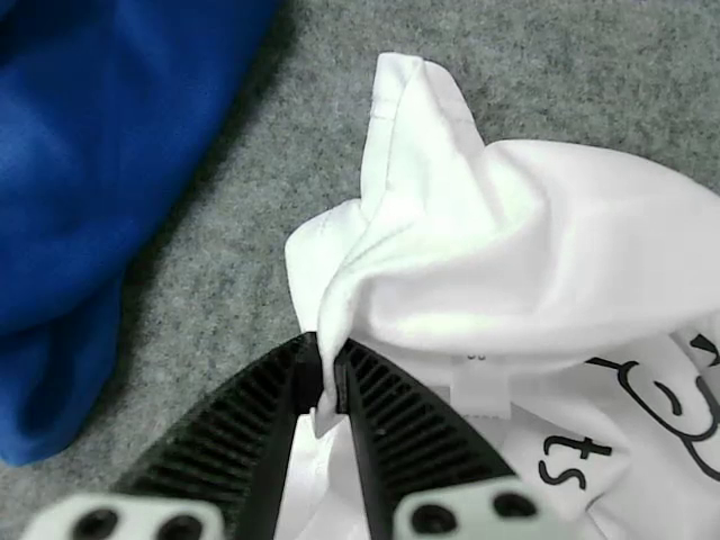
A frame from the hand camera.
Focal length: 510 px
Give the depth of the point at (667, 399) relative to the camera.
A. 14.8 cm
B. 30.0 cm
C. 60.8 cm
A
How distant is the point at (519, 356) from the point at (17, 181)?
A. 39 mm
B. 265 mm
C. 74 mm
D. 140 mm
D
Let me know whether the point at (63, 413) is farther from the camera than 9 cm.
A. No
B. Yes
B
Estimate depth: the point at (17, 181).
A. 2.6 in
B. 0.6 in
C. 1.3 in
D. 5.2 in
D
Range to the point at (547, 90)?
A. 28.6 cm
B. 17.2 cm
B
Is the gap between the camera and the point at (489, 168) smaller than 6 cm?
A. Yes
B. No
B
